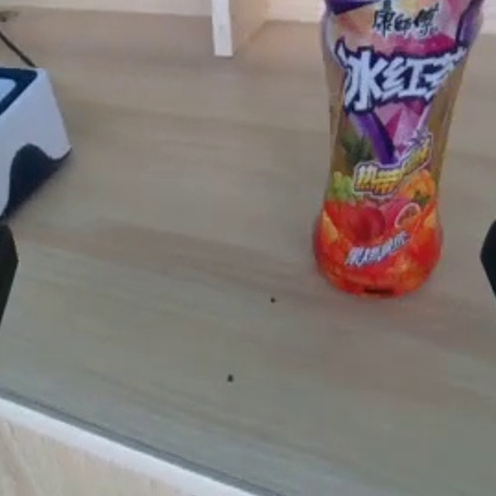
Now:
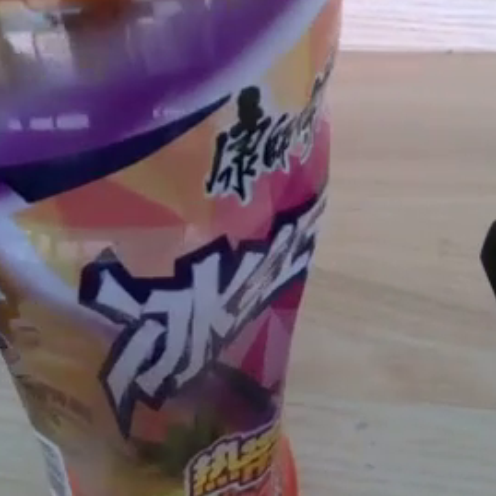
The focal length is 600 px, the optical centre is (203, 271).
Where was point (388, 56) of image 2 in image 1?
out of view
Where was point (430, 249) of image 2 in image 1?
out of view
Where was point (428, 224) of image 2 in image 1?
out of view
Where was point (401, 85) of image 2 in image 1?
out of view
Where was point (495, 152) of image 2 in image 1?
out of view
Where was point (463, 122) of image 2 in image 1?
out of view
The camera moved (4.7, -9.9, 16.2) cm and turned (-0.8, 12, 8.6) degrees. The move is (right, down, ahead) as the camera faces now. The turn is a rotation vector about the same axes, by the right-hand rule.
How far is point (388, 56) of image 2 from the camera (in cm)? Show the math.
In image 1: out of view, so can't triangulate
Estimated depth ≈ 40.1 cm
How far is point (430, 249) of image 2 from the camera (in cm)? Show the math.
In image 1: out of view, so can't triangulate
Estimated depth ≈ 26.0 cm
